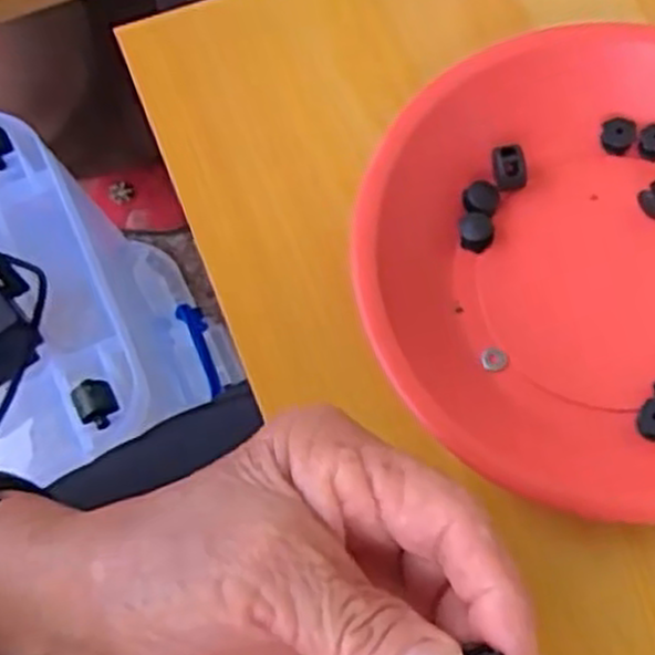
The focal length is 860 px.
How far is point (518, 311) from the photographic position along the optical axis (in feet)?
1.081

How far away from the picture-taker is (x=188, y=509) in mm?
214

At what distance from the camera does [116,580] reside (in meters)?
0.210

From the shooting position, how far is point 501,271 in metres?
0.335

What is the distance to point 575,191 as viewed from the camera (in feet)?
1.117

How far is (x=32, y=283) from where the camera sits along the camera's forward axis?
2.029 ft

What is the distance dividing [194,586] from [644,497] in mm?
150

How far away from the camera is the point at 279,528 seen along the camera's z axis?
7.94 inches

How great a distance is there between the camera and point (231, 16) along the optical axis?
15.37 inches

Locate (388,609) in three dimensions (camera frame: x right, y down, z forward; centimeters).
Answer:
(1.5, 6.9, 20.4)

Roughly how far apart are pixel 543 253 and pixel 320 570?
0.597 ft

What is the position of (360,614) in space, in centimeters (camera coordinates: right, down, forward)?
(0.8, 6.8, 20.0)

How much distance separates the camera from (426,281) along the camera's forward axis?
0.323 m

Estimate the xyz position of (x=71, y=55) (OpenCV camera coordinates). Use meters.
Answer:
(-0.176, -0.190, 0.677)

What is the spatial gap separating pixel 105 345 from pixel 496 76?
1.152 ft
